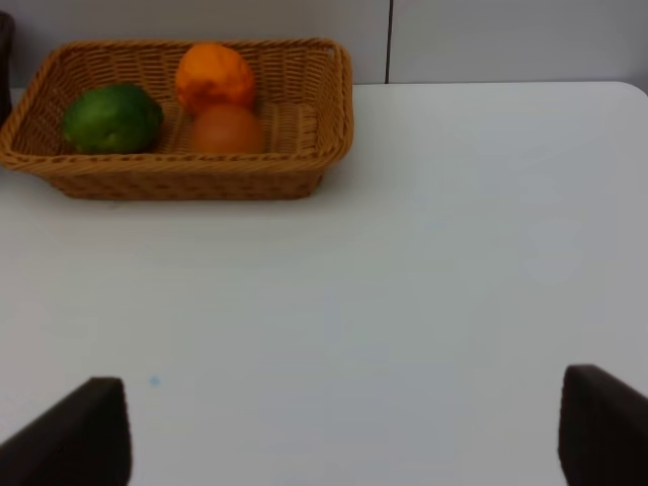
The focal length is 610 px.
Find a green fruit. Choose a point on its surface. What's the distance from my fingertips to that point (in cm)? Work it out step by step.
Where the fingertips would meet: pixel (346, 403), depth ~ 12.0 cm
Green fruit: pixel (113, 118), depth ~ 53.5 cm
Forward = object depth - fingertip depth = 53.5 - 12.0 = 41.5 cm
Right of the fingertips ~ -18.6 cm
Down from the fingertips ~ -14.2 cm
Total distance = sqrt(forward**2 + right**2 + down**2) = sqrt(41.5**2 + (-18.6)**2 + (-14.2)**2) = 47.6 cm
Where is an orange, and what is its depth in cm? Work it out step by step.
Pixel: (213, 76)
Opposite edges: (175, 80), (252, 73)
Size in the image = sqrt((252 - 175)**2 + (80 - 73)**2) = 77 px
True size ~ 7.3 cm
Depth = focal length * true size / size in the image = 610 * 7.3 / 77 = 57.8 cm
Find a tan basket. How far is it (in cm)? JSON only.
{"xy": [305, 103], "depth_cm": 64.0}
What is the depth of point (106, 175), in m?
0.508
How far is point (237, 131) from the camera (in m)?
0.534
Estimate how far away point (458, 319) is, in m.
0.459
